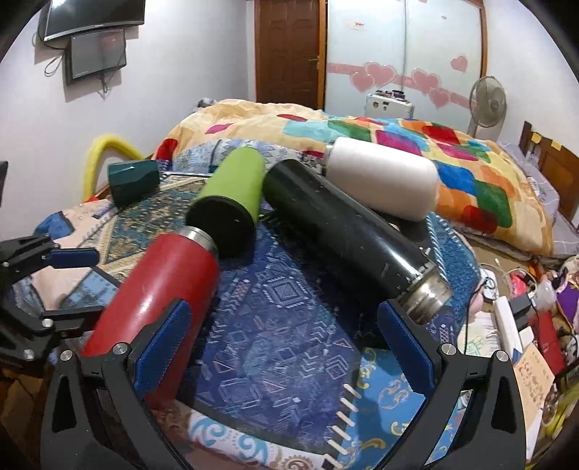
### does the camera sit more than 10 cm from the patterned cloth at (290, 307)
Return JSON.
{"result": true}

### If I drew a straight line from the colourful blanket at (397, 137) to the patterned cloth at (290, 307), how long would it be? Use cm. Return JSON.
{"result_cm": 71.0}

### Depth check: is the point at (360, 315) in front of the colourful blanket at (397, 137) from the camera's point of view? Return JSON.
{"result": true}

